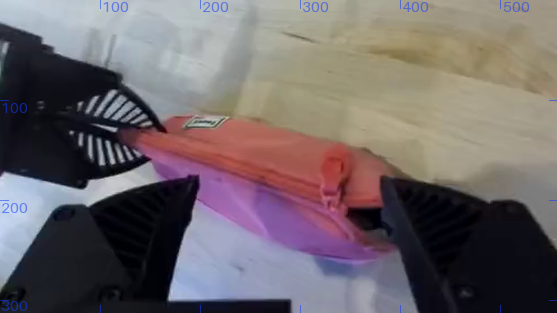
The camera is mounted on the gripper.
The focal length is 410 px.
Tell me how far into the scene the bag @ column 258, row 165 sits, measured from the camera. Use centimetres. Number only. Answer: 26.6
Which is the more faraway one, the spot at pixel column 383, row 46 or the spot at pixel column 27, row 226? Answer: spot at pixel column 27, row 226
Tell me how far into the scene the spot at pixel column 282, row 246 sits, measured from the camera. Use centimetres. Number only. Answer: 35.0
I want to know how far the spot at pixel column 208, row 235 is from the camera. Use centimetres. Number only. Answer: 38.0
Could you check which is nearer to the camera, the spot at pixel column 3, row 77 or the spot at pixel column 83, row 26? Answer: spot at pixel column 3, row 77
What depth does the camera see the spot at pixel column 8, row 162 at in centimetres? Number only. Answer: 27.1
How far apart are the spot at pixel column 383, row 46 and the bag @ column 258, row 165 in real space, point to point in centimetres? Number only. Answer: 15.1
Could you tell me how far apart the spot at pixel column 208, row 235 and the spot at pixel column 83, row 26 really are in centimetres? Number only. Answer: 28.8
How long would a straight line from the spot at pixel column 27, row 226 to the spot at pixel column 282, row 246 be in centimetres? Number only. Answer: 32.2
